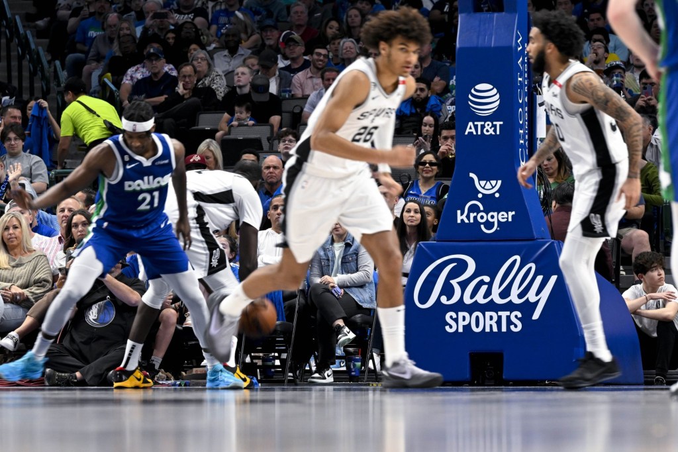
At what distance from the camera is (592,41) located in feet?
81.9

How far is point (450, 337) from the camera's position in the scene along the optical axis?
1375 centimetres

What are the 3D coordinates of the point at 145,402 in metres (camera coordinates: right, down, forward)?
(-0.94, 0.86, 9.95)

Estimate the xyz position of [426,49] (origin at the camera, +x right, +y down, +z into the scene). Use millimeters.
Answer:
(1115, -2264, 26229)

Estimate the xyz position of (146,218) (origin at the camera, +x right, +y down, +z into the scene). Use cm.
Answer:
(-122, -5, 1299)

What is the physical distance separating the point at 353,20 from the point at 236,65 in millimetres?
2129

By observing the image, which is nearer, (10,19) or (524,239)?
(524,239)

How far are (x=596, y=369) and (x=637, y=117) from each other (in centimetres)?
140

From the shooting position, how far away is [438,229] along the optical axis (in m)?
14.1

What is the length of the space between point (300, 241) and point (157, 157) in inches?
97.0

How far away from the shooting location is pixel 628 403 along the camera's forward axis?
8.77 metres

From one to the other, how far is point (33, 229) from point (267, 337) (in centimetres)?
444

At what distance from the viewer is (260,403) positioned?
379 inches

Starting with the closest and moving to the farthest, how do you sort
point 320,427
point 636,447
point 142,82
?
point 636,447 → point 320,427 → point 142,82

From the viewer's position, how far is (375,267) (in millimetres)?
18133

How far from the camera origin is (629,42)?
861 centimetres

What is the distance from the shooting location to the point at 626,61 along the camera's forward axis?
1031 inches

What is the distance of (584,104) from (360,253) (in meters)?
6.45

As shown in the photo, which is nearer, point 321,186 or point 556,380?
point 321,186

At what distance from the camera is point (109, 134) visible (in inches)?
903

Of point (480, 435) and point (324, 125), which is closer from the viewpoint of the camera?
point (480, 435)

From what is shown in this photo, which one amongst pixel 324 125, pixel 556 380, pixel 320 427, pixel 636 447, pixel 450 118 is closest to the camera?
pixel 636 447

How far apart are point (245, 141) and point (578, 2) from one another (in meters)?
7.23
